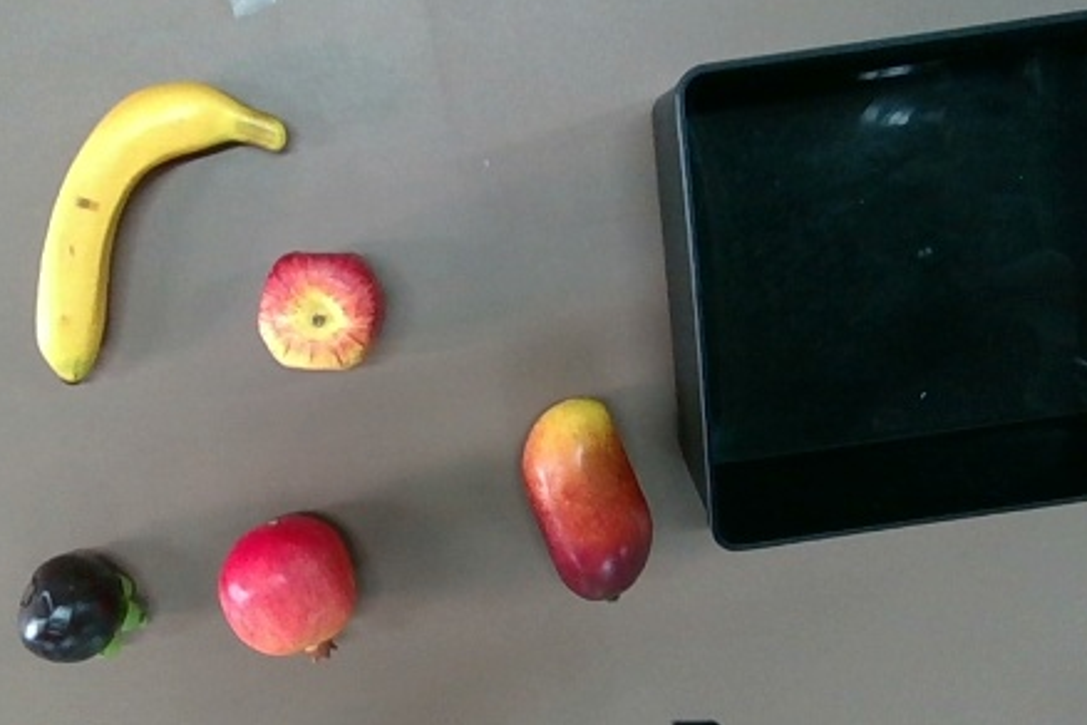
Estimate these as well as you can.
In this image, would the banana be right or left of the apple?
Answer:
left
If the box at (683, 324) stays put, which way does the apple go to reach it, right or left?
Answer:
right
Does the apple have a width above 4.5 centimeters? Reply YES or NO.
Answer:
YES
To head to the banana, should the box at (683, 324) move down or up in the image?
Answer:
up
